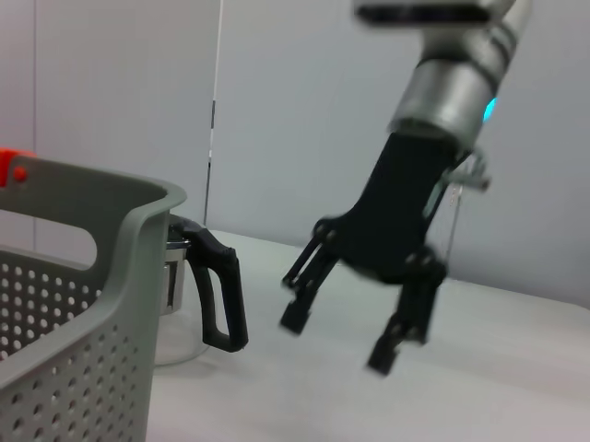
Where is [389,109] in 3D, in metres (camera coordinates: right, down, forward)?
(0.145, -0.167, 0.813)

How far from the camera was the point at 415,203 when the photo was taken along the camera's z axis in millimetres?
367

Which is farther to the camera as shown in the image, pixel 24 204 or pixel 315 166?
pixel 315 166

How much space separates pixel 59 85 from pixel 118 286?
374 millimetres

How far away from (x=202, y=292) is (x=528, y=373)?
345 millimetres

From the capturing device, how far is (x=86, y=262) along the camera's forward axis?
2.069ft

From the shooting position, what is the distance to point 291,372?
1.695 ft

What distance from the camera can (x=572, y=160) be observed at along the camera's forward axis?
77.9 cm

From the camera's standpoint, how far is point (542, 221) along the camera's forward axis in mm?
807

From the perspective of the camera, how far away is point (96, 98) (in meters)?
0.596

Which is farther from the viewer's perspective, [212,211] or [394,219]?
[212,211]

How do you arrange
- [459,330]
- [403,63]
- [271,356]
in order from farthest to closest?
[403,63], [459,330], [271,356]

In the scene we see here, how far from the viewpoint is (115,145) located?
0.644 meters

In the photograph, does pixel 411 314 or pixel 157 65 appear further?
pixel 157 65

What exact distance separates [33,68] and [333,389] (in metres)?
0.391

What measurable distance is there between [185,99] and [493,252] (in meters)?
0.496

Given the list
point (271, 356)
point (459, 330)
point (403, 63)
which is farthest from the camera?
point (403, 63)

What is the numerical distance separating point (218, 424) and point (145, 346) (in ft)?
0.567

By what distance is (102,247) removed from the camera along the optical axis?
0.332 meters

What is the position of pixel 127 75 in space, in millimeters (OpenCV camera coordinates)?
(-182, -169, 639)

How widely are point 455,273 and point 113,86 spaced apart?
21.58 inches

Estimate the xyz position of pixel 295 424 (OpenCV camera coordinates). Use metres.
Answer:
(0.005, 0.157, 0.443)

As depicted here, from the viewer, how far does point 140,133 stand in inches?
27.11
